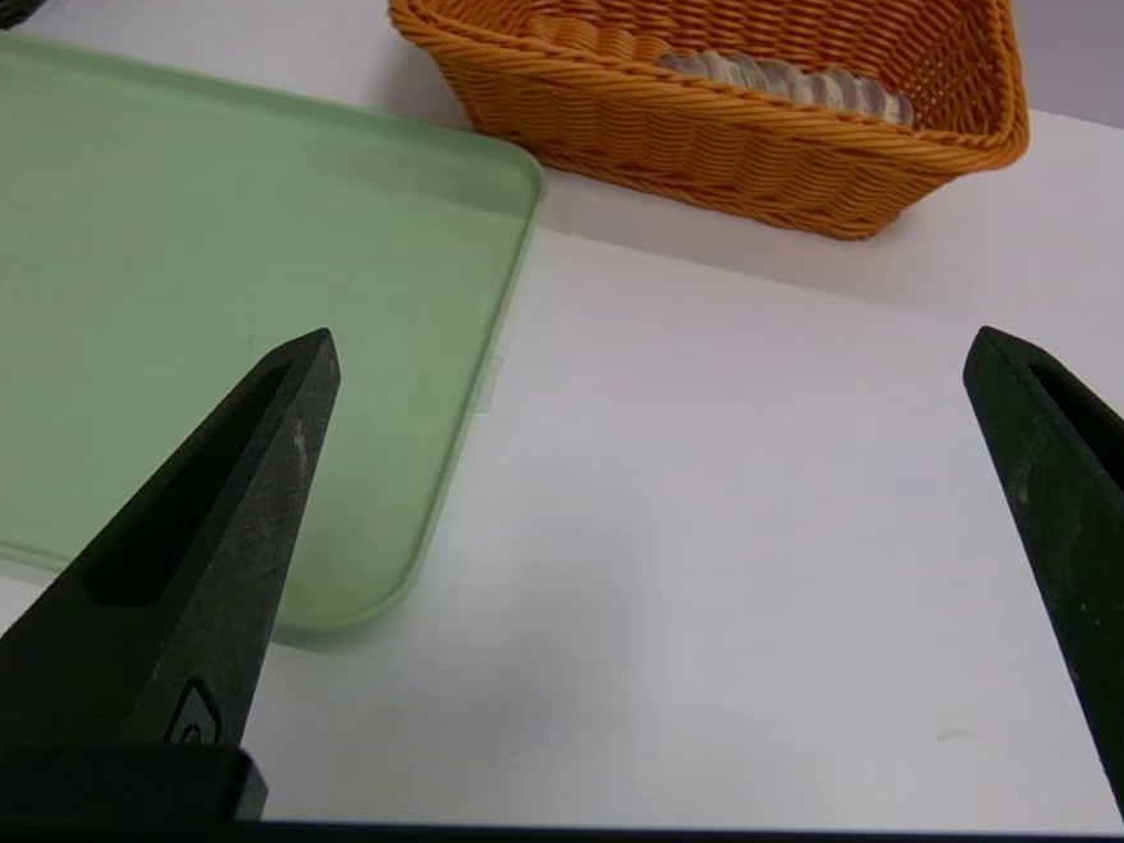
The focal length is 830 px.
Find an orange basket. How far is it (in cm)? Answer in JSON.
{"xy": [546, 12], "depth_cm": 50.3}
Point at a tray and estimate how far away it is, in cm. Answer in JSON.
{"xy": [65, 221], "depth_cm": 37.8}
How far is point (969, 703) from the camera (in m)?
0.30
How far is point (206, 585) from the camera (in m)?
0.08
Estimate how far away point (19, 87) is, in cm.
42.6
